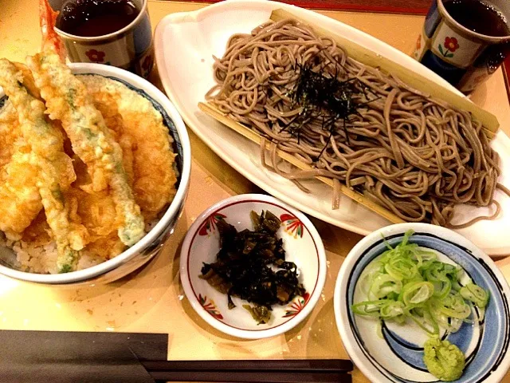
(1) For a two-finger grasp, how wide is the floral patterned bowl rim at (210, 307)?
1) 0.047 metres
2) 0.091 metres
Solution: 2) 0.091 metres
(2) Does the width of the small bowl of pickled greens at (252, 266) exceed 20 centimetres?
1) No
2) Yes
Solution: 1) No
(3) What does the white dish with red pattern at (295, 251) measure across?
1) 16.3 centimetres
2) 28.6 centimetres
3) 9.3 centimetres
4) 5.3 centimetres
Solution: 3) 9.3 centimetres
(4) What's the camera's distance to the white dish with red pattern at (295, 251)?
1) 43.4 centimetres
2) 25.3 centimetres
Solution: 1) 43.4 centimetres
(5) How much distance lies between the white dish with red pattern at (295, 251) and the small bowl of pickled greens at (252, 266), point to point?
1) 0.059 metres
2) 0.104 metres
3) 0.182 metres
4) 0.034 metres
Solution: 4) 0.034 metres
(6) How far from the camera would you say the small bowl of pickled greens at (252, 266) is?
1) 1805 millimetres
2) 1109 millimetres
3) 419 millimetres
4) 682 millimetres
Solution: 3) 419 millimetres
